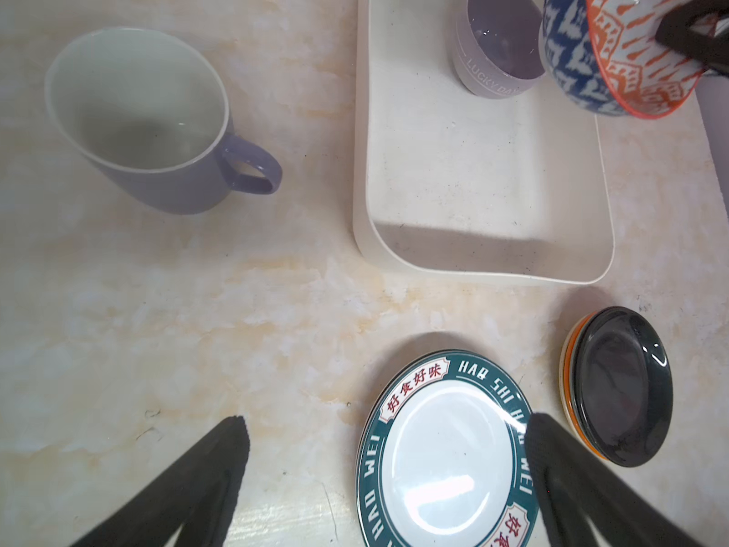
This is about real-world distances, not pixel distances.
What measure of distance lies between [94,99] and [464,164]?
315mm

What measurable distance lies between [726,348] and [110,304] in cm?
75.8

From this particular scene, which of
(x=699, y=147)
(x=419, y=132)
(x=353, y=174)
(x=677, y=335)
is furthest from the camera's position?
(x=699, y=147)

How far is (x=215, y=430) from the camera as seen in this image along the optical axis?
3.41 inches

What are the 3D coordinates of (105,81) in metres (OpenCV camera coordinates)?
(-0.160, -0.111, 0.196)

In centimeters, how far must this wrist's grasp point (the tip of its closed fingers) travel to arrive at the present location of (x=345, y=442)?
19.3

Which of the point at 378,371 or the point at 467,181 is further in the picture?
the point at 467,181

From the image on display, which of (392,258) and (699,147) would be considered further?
(699,147)

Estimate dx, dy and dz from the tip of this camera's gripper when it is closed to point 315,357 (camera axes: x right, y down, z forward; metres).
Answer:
(-0.046, 0.020, 0.173)

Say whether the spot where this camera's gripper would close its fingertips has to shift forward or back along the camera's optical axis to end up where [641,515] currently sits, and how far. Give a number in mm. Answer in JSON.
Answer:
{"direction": "back", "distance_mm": 39}

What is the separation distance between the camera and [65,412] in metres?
0.220

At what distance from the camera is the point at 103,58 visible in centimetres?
18.6

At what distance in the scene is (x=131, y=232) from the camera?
0.245m

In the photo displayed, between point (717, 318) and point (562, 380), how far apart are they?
0.350 metres

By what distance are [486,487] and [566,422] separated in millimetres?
119

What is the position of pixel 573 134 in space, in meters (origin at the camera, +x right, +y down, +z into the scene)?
(0.237, -0.147, 0.325)

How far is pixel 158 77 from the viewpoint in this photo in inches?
8.27

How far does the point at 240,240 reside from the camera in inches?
10.46

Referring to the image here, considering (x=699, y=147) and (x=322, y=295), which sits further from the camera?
(x=699, y=147)

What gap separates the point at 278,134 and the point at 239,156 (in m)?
0.100

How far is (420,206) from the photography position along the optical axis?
31.6cm

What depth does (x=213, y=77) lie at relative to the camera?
0.193 meters

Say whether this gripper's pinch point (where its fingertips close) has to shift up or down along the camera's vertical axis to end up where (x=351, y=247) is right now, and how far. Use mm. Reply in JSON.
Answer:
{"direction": "up", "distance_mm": 71}

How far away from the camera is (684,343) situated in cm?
40.4

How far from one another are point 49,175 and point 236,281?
147 mm

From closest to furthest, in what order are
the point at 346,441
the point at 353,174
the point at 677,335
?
the point at 346,441 → the point at 353,174 → the point at 677,335

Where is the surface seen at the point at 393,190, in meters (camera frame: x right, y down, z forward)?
(0.031, -0.081, 0.310)
